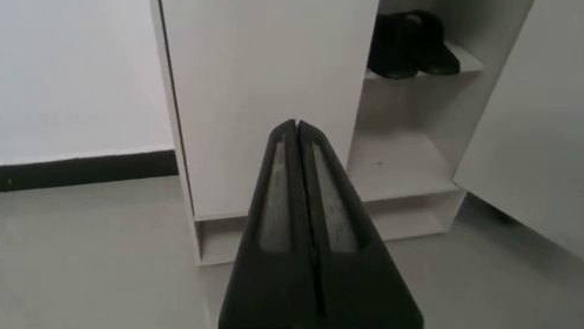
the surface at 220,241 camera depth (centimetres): 73.0
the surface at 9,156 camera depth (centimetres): 74.8
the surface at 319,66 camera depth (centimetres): 46.4
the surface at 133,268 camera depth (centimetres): 70.5
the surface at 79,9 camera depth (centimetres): 60.6
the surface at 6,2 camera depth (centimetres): 57.3
